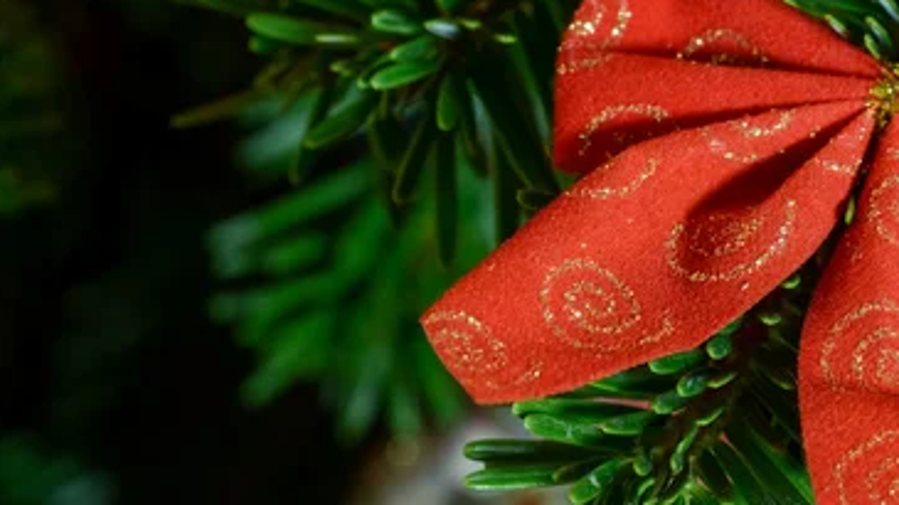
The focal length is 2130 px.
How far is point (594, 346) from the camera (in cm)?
25.0
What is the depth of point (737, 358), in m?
0.263
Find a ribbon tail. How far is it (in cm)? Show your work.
Pixel: (651, 254)
Edges: (449, 368), (868, 131)
Span in the image = sqrt((868 - 449)^2 + (368 - 131)^2) = 481 px
Real span: about 5.7 cm
Depth = focal length * real span / span in the image = 2130 * 5.7 / 481 = 25.2 cm
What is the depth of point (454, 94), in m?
0.290
